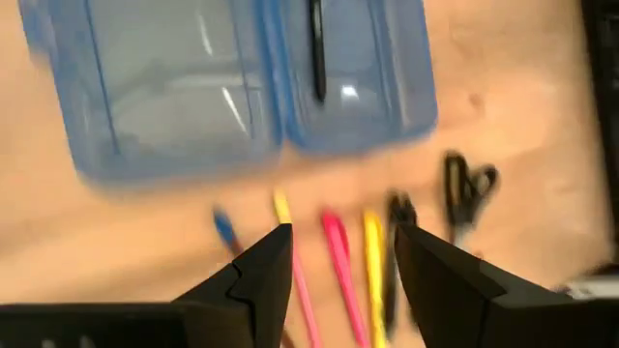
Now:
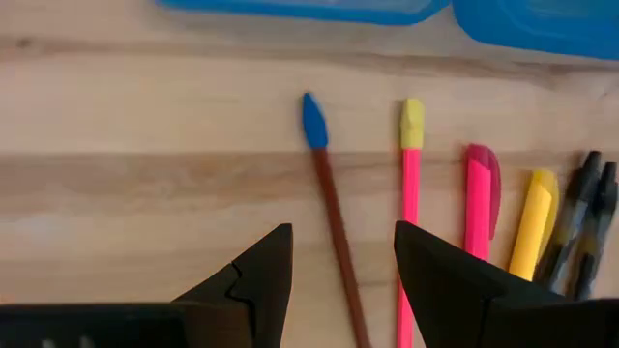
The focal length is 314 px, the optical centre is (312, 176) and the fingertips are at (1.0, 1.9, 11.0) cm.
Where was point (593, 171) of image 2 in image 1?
[397, 205]
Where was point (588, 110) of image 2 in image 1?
[385, 168]
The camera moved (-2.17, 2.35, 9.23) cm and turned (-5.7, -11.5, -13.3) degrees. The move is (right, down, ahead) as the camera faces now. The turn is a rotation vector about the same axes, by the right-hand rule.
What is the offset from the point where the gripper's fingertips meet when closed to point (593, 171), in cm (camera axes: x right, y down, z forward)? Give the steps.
Same point in image 1: (397, 205)
Lens distortion: small
Without the rotation = (397, 205) rotated by (5.7, 11.5, 13.3) degrees = (462, 203)
Parallax in x = 462 - 593 = -131 px
Pixels from centre = 462 - 312 = 150 px
Depth = (focal length * move right - pixels from centre * move ahead) / parallax = (314 * (-2.17) - 150 * 9.23) / (-131) = (-681.38 - 1384.5) / (-131) = -2065.88 / (-131) = 15.8 cm
Right of the camera ~ 14.4 cm
Down from the camera ~ -0.3 cm
From the fingertips = (right, down, depth) - fingertips = (14.4, -0.3, 15.8) - (1.0, 1.9, 11.0) = (13.4, -2.2, 4.8) cm
Between the fingers? no
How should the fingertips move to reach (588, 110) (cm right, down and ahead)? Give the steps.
Same point in image 1: (385, 168)
Lens distortion: small
Without the rotation = (385, 168) rotated by (5.7, 11.5, 13.3) degrees = (459, 161)
Parallax in x = 459 - 588 = -129 px
Pixels from centre = 459 - 312 = 147 px
Depth = (focal length * move right - pixels from centre * move ahead) / parallax = (314 * (-2.17) - 147 * 9.23) / (-129) = (-681.38 - 1356.81) / (-129) = -2038.19 / (-129) = 15.8 cm
Right of the camera ~ 14.1 cm
Down from the camera ~ -3.4 cm
From the fingertips = (right, down, depth) - fingertips = (14.1, -3.4, 15.8) - (1.0, 1.9, 11.0) = (13.1, -5.3, 4.8) cm
Between the fingers? no
